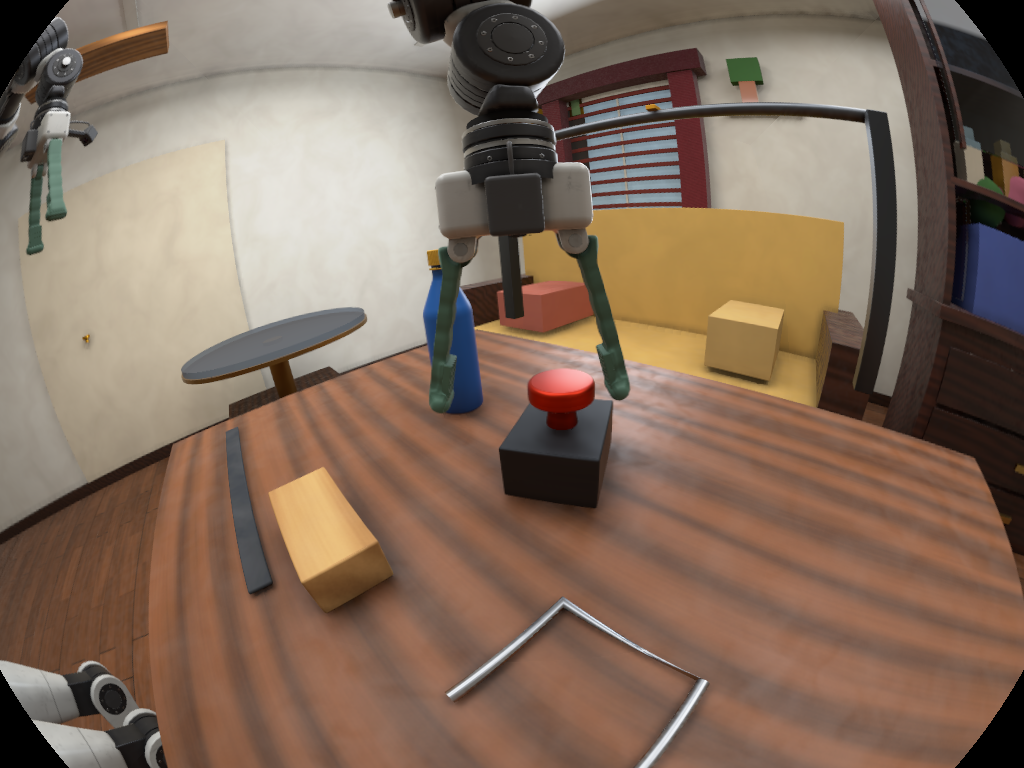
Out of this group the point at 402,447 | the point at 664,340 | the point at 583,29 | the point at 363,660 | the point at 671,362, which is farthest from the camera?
the point at 583,29

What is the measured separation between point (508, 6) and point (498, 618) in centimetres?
38.6

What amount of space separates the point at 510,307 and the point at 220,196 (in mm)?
2533

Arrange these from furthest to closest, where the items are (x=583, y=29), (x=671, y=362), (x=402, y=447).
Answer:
1. (x=583, y=29)
2. (x=671, y=362)
3. (x=402, y=447)

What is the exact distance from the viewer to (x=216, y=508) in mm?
271

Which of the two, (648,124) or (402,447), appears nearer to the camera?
(402,447)

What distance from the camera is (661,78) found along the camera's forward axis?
1809mm

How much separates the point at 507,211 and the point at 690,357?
4.208 feet

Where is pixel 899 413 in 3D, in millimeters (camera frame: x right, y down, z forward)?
(1749, 133, 895)

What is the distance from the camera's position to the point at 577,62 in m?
2.25

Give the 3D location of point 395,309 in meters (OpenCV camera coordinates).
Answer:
(-1.056, -0.676, 3.041)

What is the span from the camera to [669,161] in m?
2.14

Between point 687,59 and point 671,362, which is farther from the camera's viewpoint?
point 687,59

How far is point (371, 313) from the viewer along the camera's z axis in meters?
2.88

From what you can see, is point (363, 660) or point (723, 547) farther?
point (723, 547)

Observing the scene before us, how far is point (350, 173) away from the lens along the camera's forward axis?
7.792 feet

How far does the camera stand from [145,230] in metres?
1.32

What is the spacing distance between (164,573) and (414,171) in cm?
340.7

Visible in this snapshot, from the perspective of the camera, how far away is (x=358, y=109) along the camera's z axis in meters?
2.20

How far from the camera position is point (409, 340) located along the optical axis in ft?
10.57

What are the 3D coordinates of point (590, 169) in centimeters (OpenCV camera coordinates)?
(68.8, -187.9, 265.3)

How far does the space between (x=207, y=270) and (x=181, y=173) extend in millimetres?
802

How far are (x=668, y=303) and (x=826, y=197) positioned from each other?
1576mm
